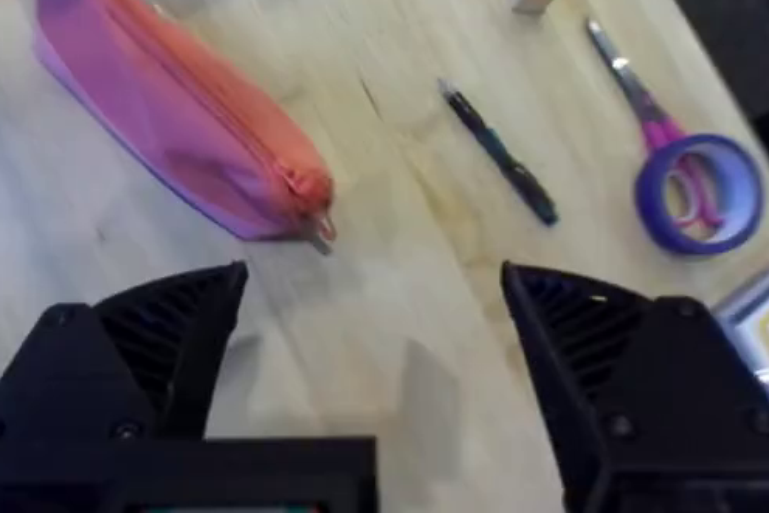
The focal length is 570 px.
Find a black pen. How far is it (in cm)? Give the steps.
Location: (526, 185)
Opposite edges: (440, 79), (555, 220)
Apparent size = √((555 − 440)² + (220 − 79)²) = 182 px
Physical size ≈ 14.4 cm
Distance = focal length × physical size / apparent size = 570 × 14.4 / 182 = 45.1 cm
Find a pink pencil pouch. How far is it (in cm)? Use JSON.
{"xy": [199, 124], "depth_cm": 31.3}
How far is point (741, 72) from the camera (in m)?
1.76
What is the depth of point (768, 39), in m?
1.82
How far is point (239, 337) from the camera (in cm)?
37.2
